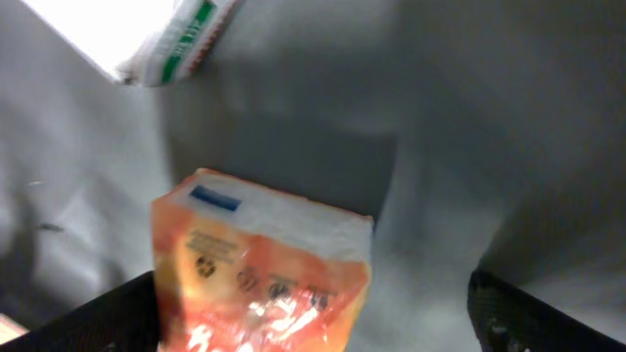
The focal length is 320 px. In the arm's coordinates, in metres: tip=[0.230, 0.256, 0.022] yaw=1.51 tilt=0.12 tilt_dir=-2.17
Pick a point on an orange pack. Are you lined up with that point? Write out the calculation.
Orange pack: pixel (264, 272)
Going straight down, the gripper lands at: (314, 275)
Gap right in the image ≈ -0.007 m
Gap up in the image ≈ 0.023 m
Image right, in the arm's axes = (cos(yaw), sin(yaw)) = (cos(1.51), sin(1.51)) = (0.061, 0.998)
Image up, in the arm's axes = (-sin(yaw), cos(yaw)) = (-0.998, 0.061)
Move = gap right · image right + gap up · image up = -0.007 · (0.061, 0.998) + 0.023 · (-0.998, 0.061) = (-0.023, -0.006) m
Goal = tip + move = (0.230, 0.256) + (-0.023, -0.006) = (0.207, 0.250) m
Length of the move = √((-0.023)² + (-0.006)²) = 0.024 m
Lined up (within 0.02 m)? 0.024 ≥ 0.02, so no
